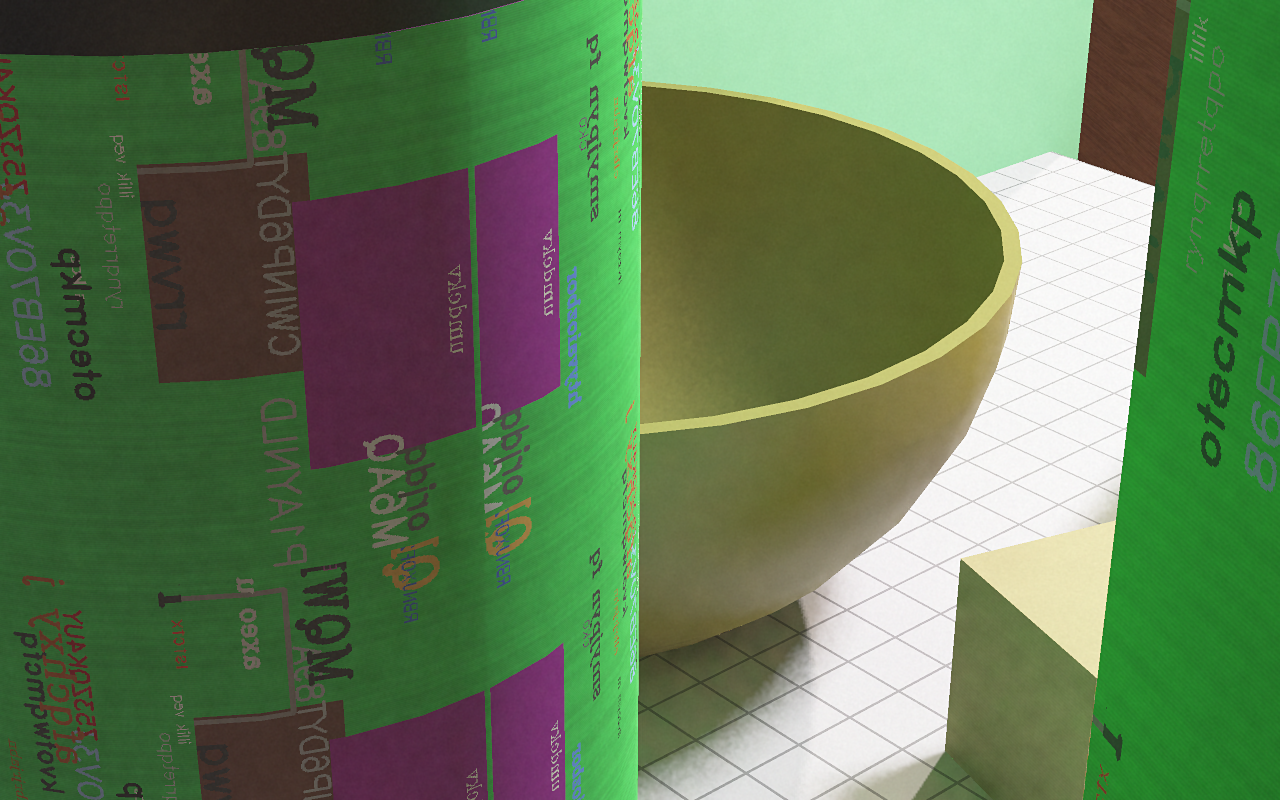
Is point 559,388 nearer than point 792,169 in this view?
Yes

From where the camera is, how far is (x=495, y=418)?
0.662ft

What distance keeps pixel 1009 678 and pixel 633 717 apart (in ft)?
0.334

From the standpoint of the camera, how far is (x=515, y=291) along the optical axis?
0.651 ft

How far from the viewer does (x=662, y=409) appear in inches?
17.39

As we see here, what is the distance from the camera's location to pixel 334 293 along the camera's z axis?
0.613ft

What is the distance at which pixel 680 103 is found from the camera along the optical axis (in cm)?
44.4

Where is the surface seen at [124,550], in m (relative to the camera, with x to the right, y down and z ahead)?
(-0.045, 0.013, 0.194)

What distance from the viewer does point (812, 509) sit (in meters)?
0.331

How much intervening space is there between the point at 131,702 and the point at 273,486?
0.085 ft

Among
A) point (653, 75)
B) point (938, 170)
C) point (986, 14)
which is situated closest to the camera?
point (938, 170)

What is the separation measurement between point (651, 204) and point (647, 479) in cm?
14.7

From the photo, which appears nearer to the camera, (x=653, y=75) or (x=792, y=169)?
(x=792, y=169)

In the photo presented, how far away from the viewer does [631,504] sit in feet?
0.763

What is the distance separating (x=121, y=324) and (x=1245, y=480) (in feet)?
0.308

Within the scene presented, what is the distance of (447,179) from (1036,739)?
0.172m

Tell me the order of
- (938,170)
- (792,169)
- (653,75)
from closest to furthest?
(938,170), (792,169), (653,75)

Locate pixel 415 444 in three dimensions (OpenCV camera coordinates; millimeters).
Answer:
(-20, 4, 197)

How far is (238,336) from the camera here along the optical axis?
18.6 centimetres

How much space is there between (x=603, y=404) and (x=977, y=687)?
14.2 cm

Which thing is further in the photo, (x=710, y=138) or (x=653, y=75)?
(x=653, y=75)

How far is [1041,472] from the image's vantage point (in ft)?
1.437

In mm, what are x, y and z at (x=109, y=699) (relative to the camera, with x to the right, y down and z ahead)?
(-48, 27, 201)
